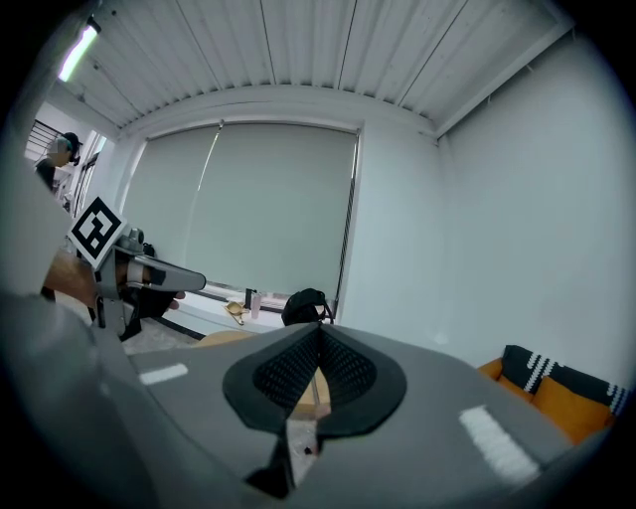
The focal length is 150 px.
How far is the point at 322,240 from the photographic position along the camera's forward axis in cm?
146.6

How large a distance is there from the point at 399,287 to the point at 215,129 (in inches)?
110.58

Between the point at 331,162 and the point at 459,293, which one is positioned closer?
the point at 459,293

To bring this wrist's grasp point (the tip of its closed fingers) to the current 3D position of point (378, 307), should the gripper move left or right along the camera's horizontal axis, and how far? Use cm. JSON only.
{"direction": "right", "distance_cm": 51.4}

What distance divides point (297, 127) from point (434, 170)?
5.345ft

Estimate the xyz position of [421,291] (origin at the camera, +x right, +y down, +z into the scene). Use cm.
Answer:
(97.9, 38.9, 128.8)

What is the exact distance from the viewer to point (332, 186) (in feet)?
4.822

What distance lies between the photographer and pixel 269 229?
1.423 meters

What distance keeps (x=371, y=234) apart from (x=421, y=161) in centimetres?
106.3

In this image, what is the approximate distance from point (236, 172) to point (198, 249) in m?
0.926

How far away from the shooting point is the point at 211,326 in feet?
3.844

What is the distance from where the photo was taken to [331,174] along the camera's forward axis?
146.8 cm

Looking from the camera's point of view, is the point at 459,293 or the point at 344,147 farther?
the point at 344,147

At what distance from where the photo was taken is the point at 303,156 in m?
1.443

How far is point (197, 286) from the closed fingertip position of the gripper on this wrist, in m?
0.194

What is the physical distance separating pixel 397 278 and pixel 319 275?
73.1 centimetres

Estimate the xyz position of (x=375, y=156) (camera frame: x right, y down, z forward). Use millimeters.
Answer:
(521, -930, 1278)

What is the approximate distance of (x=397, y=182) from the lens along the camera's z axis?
4.223 feet

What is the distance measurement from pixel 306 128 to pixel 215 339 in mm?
2143

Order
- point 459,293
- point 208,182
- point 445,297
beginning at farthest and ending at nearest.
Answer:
point 208,182
point 445,297
point 459,293

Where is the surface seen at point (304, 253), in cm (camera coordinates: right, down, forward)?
(-16.5, 1.0, 145.2)

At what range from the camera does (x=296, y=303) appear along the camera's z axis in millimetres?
1174

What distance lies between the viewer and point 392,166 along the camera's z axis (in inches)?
50.68

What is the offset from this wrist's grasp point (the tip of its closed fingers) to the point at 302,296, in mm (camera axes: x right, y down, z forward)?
(-155, 329, 1141)

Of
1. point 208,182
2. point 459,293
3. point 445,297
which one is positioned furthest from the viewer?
point 208,182

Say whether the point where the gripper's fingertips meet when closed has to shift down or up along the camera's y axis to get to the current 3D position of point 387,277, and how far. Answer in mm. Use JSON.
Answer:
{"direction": "down", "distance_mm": 177}

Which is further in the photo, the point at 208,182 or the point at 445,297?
the point at 208,182
